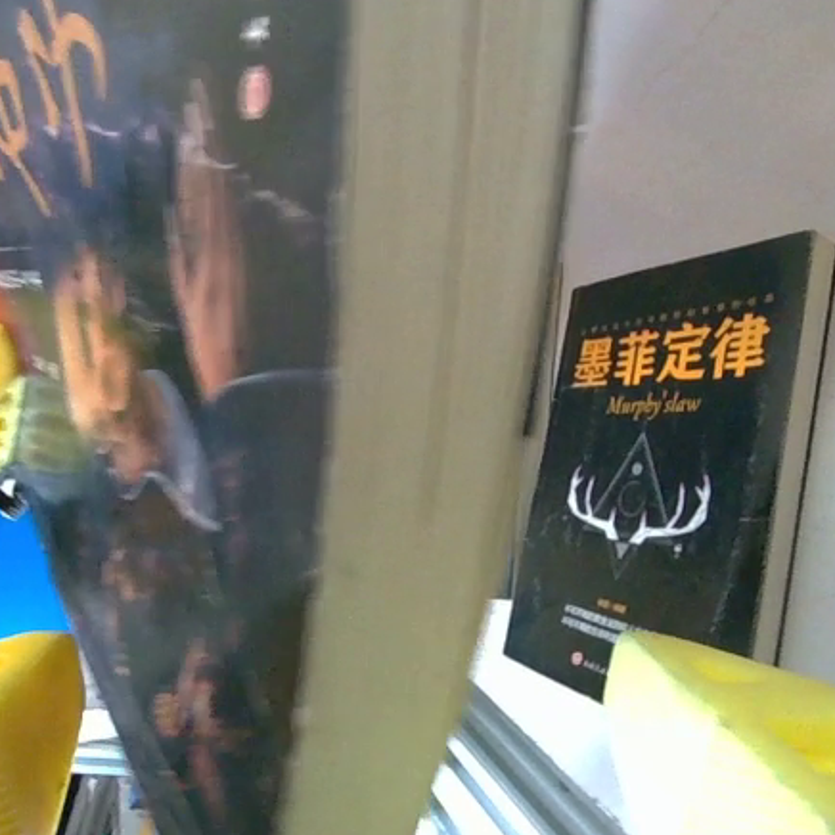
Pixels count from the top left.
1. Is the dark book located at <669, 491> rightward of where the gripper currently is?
yes
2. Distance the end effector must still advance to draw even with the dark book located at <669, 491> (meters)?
0.210 meters
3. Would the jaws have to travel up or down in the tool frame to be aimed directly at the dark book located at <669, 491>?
down
